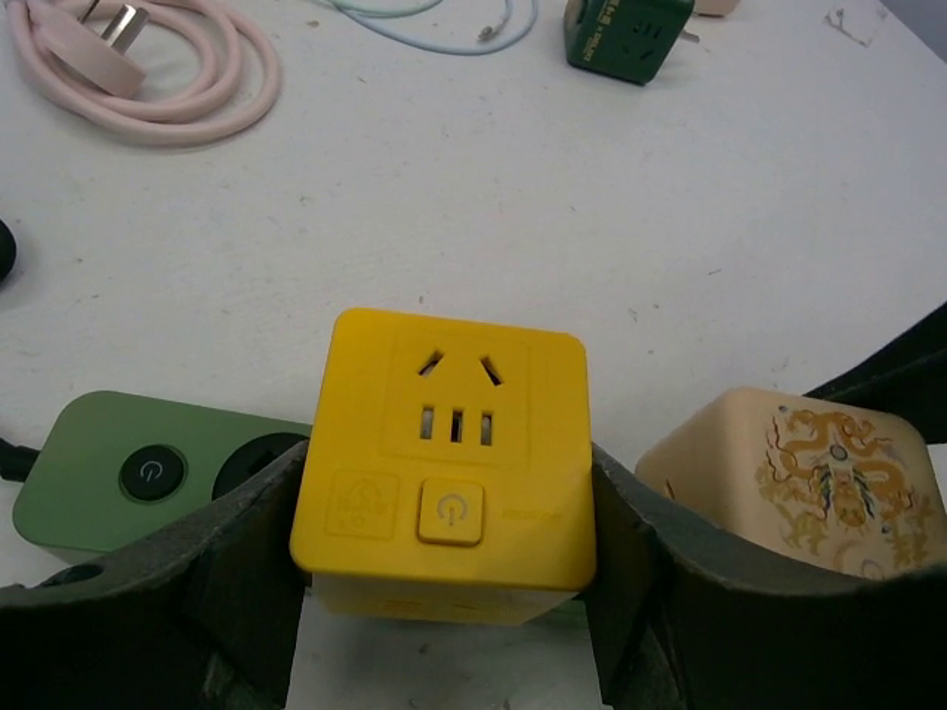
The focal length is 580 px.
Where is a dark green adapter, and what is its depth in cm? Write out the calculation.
Position in the image: (616, 37)
Edges: (565, 42), (673, 42)
Span in pixels = 673 - 565 = 108 px
Real span ≈ 6.3 cm
Distance = focal length · real span / span in pixels = 580 · 6.3 / 108 = 33.8 cm
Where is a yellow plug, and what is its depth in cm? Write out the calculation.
Position in the image: (446, 506)
Edges: (307, 455), (591, 487)
Span in pixels = √((591 - 307)² + (487 - 455)²) = 286 px
Real span ≈ 5.7 cm
Distance = focal length · real span / span in pixels = 580 · 5.7 / 286 = 11.6 cm
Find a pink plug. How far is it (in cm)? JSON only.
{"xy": [96, 58], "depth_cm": 22.9}
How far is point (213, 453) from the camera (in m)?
0.168
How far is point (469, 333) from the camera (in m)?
0.128
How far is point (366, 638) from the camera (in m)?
0.180
